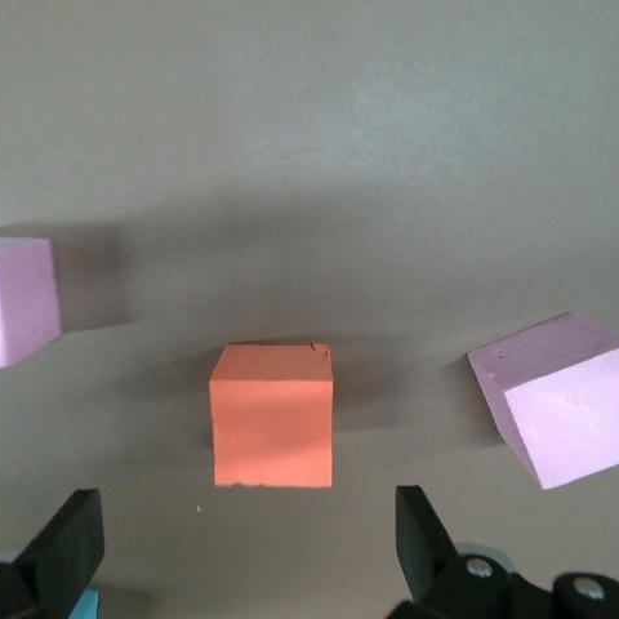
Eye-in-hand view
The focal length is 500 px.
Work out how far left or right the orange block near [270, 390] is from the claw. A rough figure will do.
right by 5 mm

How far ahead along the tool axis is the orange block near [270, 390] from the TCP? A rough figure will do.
85 mm

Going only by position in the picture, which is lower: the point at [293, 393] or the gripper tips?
the gripper tips

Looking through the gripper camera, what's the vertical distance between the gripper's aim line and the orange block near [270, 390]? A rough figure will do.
up by 11 mm

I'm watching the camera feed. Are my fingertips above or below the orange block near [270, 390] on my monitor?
below

